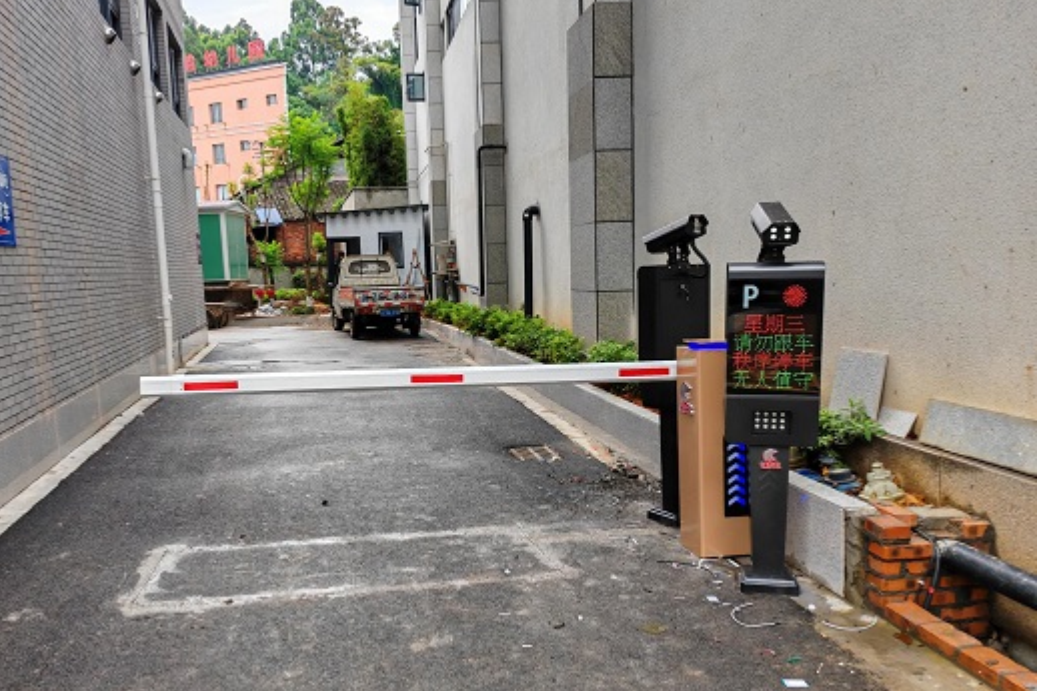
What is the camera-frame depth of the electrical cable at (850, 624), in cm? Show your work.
Opposite edges: (813, 614), (879, 621)
Physical size across the line of sight ≈ 26.7 cm
Size in the image = sqrt((879 - 813)^2 + (621 - 614)^2) = 66 px
Focal length ≈ 940 px
Distance = focal length * physical size / size in the image = 940 * 26.7 / 66 = 380.3 cm
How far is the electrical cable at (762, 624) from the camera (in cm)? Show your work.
Opposite edges: (729, 613), (779, 624)
Physical size across the line of sight ≈ 21.2 cm
Size in the image = sqrt((779 - 729)^2 + (624 - 613)^2) = 51 px
Distance = focal length * physical size / size in the image = 940 * 21.2 / 51 = 390.7 cm
